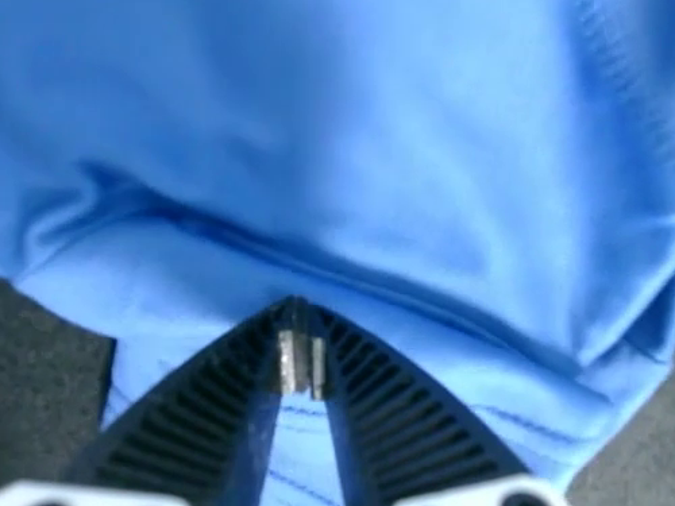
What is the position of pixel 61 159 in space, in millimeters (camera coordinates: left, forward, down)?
(63, 139, -21)

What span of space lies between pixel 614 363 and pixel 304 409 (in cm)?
7.8

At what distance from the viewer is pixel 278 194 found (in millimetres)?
143

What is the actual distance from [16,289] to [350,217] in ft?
0.286

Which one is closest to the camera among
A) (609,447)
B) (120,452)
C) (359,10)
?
(120,452)

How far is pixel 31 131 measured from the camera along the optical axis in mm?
137

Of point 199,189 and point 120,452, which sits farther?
point 199,189

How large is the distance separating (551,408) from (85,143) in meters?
0.127

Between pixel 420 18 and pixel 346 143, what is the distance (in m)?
0.031

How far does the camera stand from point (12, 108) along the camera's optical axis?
0.445 ft

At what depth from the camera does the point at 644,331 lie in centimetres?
14.8

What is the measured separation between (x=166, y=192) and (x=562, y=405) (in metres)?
0.109

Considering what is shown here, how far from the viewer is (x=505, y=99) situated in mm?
136

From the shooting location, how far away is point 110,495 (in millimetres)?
76

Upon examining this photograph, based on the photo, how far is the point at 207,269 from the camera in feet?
0.454

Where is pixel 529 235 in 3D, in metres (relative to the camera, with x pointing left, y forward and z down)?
(-0.046, 0.147, -0.004)

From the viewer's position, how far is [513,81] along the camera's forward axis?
0.134 meters

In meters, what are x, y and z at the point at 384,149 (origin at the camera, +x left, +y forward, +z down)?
(-0.011, 0.140, -0.024)

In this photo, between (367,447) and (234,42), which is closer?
(367,447)

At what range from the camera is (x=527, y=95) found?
136 millimetres

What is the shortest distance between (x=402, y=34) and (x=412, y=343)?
0.232 feet

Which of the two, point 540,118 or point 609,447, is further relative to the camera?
point 609,447

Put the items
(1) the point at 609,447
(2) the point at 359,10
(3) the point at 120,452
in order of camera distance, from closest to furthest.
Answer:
(3) the point at 120,452, (2) the point at 359,10, (1) the point at 609,447
